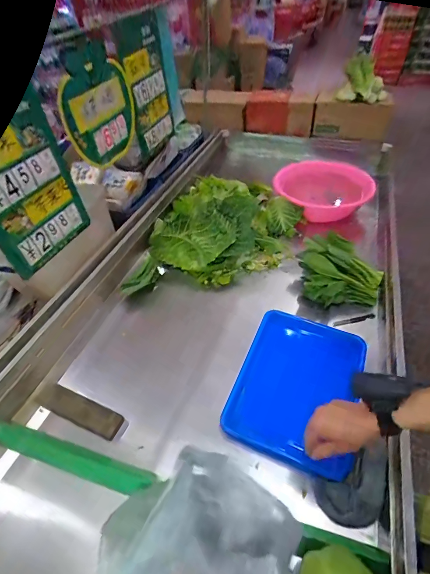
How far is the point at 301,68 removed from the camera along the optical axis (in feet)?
7.22

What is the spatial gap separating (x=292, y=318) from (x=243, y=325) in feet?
0.47

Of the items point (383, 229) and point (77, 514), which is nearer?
point (77, 514)

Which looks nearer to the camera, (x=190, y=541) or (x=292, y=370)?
(x=190, y=541)

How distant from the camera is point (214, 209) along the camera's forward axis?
95.7cm

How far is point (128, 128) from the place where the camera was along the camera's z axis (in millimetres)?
895

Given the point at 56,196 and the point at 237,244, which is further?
the point at 237,244

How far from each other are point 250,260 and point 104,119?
1.775ft

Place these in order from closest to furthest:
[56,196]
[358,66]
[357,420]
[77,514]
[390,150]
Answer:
[357,420], [56,196], [77,514], [358,66], [390,150]

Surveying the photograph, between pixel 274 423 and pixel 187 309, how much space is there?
375 millimetres

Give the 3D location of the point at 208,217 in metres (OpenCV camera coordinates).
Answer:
(-0.019, -0.212, 0.954)

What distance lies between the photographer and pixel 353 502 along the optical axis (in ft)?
1.73

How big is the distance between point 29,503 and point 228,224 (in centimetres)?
92.7

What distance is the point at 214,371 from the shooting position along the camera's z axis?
2.790 ft

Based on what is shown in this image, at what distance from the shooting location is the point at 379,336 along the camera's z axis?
787 mm

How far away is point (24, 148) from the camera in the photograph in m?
0.61

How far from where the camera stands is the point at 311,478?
0.57m

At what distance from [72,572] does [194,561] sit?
719 millimetres

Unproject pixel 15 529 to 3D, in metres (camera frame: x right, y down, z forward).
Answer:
(-0.490, 0.595, 0.765)

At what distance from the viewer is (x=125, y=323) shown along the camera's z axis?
2.841 feet

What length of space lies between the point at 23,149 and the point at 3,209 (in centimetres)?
12.4

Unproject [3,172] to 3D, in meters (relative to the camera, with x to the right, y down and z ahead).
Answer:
(-0.393, -0.213, 0.579)

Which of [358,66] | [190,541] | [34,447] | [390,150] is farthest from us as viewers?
[390,150]
